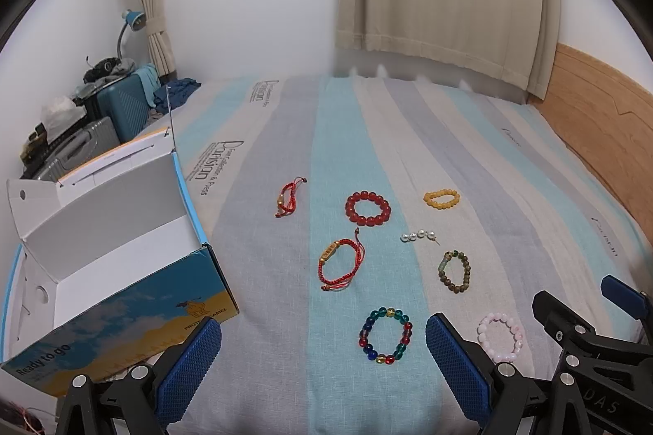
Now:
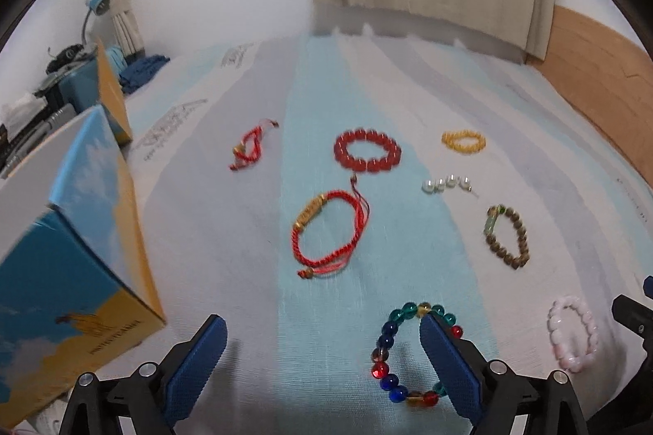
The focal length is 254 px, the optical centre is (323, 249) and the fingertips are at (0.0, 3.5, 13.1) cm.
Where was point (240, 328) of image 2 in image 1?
[287, 315]
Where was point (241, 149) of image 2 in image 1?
[282, 201]
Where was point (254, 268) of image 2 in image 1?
[295, 283]
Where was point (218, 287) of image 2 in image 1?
[273, 292]
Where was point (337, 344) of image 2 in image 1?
[341, 326]
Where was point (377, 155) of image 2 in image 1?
[374, 213]
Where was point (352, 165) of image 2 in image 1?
[356, 220]
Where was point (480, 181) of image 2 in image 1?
[446, 231]
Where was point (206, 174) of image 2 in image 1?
[257, 216]
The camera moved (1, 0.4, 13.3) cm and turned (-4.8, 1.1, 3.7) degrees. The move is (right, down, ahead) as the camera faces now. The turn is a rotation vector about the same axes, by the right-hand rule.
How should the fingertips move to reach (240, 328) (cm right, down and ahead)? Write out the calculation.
In image 1: (287, 315)
Lens distortion: too large to triangulate
Depth ≈ 14.8 cm
Right of the camera ≈ -5.2 cm
Down from the camera ≈ 4.9 cm
From the fingertips = (right, down, depth) - fingertips = (-5.2, 4.9, 14.8) - (0.0, 3.5, 13.1) = (-5.2, 1.4, 1.7) cm
Would closing now pinch that exact spot? no
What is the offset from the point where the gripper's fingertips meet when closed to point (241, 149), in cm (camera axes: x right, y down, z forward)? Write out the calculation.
In image 1: (282, 201)
Lens distortion: too large to triangulate
Depth ≈ 25.5 cm
Right of the camera ≈ -9.1 cm
Down from the camera ≈ -11.2 cm
From the fingertips = (right, down, depth) - fingertips = (-9.1, -11.2, 25.5) - (0.0, 3.5, 13.1) = (-9.1, -14.7, 12.4) cm
Would closing now pinch that exact spot? no
